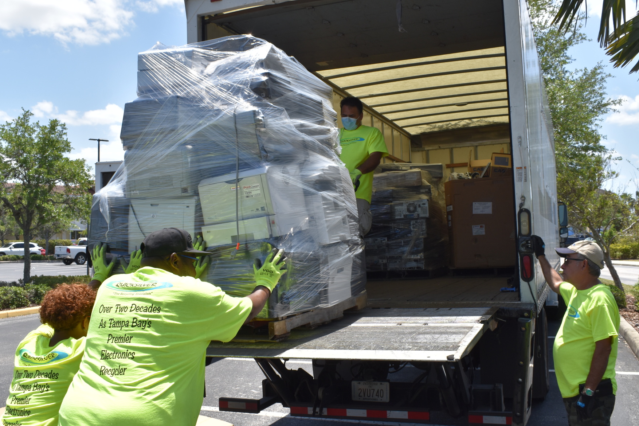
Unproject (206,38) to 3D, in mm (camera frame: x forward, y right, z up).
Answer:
(4610, -974, 1500)

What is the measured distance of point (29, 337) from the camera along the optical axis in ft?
8.34

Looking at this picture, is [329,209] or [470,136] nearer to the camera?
[329,209]

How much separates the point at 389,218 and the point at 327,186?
307cm

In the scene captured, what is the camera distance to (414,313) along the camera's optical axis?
364cm

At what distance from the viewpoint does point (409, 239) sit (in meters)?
6.25

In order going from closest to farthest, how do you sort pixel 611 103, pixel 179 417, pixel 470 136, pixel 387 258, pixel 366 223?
pixel 179 417, pixel 366 223, pixel 387 258, pixel 470 136, pixel 611 103

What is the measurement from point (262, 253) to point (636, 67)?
302 inches

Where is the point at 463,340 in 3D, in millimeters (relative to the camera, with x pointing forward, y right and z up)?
(2734, 731, -646)

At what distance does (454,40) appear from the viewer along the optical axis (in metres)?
6.32

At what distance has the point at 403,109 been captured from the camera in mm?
8863

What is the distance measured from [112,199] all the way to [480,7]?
399cm

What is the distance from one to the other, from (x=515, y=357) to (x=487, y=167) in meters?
3.21

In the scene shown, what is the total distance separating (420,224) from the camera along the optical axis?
626 cm

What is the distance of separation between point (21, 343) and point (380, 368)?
207cm

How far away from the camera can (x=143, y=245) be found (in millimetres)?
2613

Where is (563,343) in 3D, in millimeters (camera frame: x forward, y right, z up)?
(3078, 1399, -744)

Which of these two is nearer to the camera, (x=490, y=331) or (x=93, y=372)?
(x=93, y=372)

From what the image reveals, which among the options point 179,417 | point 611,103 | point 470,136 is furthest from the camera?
point 611,103

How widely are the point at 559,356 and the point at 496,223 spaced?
2.93 m

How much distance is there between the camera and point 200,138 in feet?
10.6

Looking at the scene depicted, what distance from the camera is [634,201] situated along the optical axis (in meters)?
20.2

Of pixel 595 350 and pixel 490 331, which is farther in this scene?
pixel 490 331
